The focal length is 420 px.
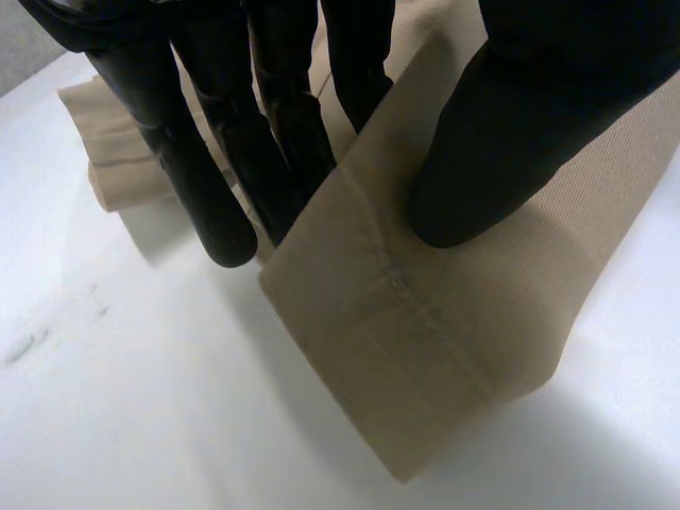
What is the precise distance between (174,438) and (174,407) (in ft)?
0.041

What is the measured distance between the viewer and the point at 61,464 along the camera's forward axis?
0.168m

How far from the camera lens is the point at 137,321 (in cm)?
20.2

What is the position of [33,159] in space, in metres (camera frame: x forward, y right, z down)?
(0.389, -0.290, -0.093)

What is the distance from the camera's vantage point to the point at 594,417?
0.409ft

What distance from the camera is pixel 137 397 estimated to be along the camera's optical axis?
174 mm

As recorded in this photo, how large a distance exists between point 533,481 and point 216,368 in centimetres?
11.9

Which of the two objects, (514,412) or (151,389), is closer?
(514,412)

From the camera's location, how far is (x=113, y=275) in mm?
232

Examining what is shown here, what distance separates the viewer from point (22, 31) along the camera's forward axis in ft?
1.919

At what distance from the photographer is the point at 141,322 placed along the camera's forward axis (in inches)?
7.91

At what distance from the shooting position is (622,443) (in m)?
0.120

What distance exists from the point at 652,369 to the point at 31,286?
0.318 m

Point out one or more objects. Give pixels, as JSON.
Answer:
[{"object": "hem", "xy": [446, 352]}]

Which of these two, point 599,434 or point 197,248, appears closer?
point 599,434

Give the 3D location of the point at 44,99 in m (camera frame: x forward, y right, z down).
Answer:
(0.510, -0.366, -0.197)

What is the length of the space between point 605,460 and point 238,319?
13.8 centimetres

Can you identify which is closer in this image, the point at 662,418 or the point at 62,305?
the point at 662,418
